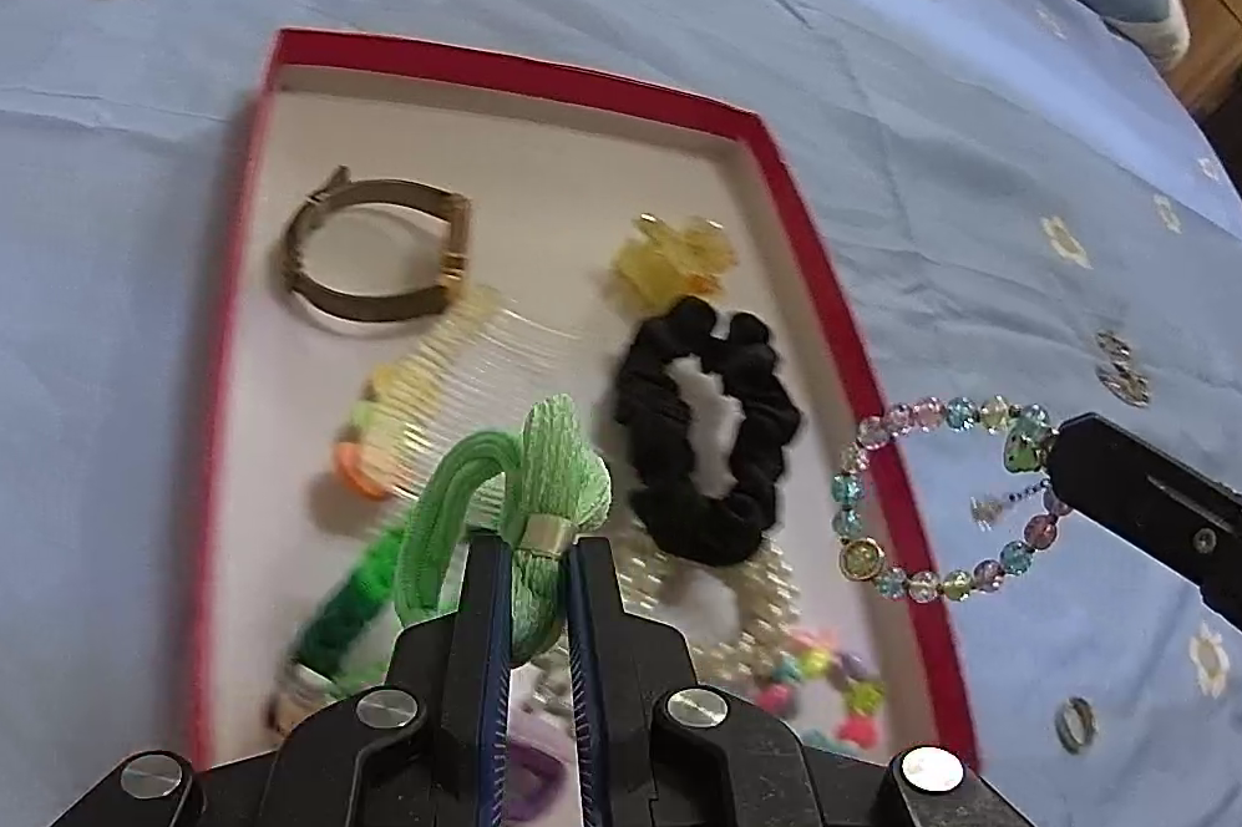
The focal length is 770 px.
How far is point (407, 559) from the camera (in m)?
0.14
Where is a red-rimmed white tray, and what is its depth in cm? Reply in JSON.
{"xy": [802, 242], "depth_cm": 29.5}
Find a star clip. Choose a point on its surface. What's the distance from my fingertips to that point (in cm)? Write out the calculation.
Where the fingertips would meet: at (534, 566), depth: about 13.1 cm
Star clip: at (678, 258), depth: about 26.1 cm
Ahead = object depth - fingertip depth = 26.1 - 13.1 = 13.0 cm
Right of the fingertips: about 5.0 cm
Down from the fingertips: about -7.2 cm
Total distance = sqrt(ahead^2 + right^2 + down^2) = sqrt(13.0^2 + 5.0^2 + (-7.2)^2) = 15.7 cm
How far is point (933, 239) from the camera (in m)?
0.37
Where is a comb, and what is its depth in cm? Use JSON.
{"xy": [445, 366], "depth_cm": 23.1}
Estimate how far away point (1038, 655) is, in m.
0.25
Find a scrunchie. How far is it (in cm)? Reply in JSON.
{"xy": [708, 444], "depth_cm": 22.3}
